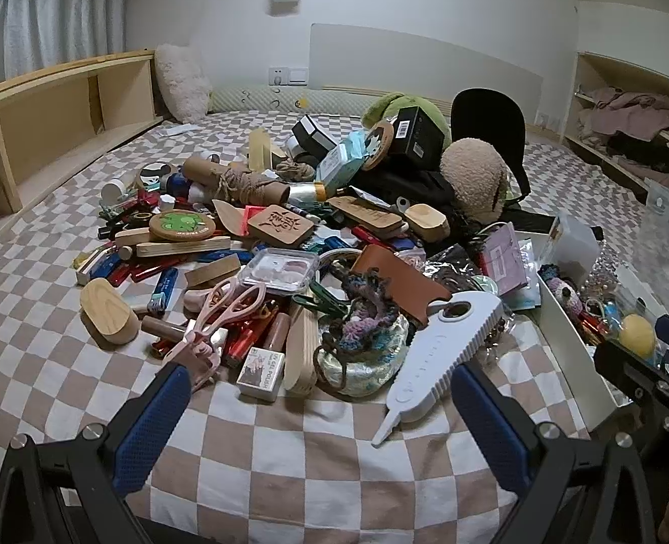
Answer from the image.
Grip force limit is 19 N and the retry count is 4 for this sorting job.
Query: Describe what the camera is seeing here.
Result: A big mixed pile of small items, including wooden pieces, batteries and a pair of pink scissors, is heaped in the middle of the view. An open white box with more clutter sits to the right, and there are wooden shelves on both sides of the room. Two dark gripper fingers reach in from the bottom.
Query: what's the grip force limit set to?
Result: The grip force limit is 19 N.
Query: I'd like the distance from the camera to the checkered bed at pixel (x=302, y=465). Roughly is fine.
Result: It's 19 cm away.
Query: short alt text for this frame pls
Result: Cluttered pile of small items in front of a gripper
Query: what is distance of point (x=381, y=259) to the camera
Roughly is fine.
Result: Roughly 33 cm.
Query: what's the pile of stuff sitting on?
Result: It's on a bed with a checkered brown and white cover.
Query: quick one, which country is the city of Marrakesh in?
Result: Marrakesh is in Morocco.
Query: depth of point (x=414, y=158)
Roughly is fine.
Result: 49 cm.
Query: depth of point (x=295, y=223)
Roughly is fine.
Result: The depth is 42 cm.
